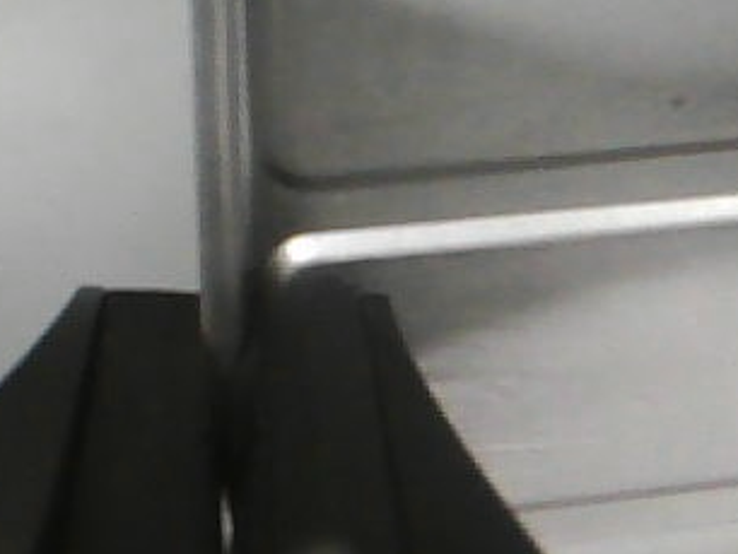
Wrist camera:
closer: the point at (498, 102) or the point at (387, 550):
point at (387, 550)
closer: the point at (362, 516) or the point at (457, 391):
point at (362, 516)
sensor-to-point at (724, 18) distance (m):
0.158
